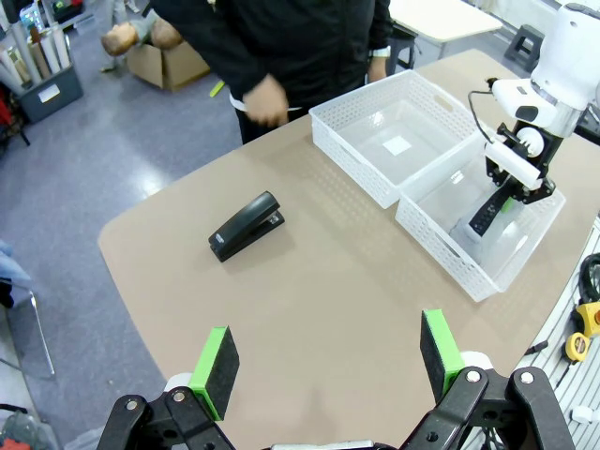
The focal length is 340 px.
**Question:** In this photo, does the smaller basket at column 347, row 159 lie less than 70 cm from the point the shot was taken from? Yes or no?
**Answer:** Yes.

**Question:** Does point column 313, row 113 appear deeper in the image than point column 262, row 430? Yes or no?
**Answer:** Yes.

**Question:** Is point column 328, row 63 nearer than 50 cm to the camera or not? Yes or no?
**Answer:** No.

